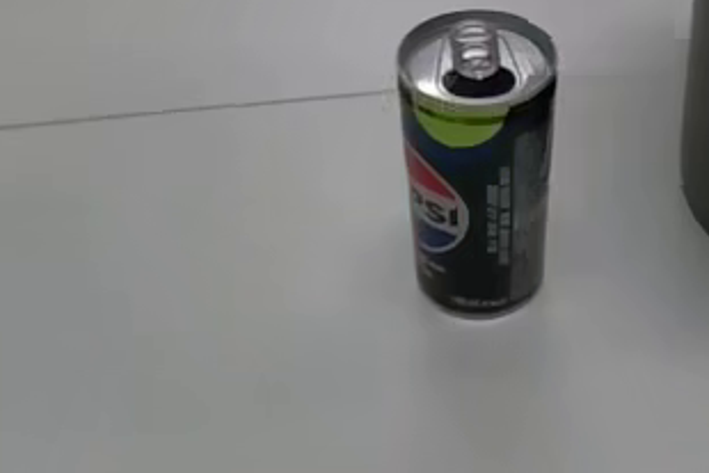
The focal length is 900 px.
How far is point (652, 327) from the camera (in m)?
0.35
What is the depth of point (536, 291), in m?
0.36
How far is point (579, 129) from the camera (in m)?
0.42
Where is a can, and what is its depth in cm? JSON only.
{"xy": [474, 170], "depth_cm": 29.8}
